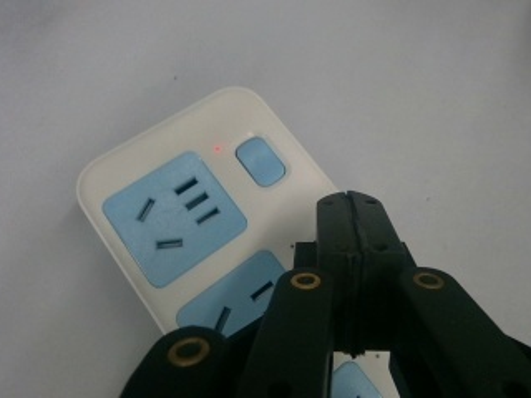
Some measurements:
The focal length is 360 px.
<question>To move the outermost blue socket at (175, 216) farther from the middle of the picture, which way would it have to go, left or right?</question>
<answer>left</answer>
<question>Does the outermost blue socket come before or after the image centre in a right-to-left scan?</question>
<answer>after</answer>
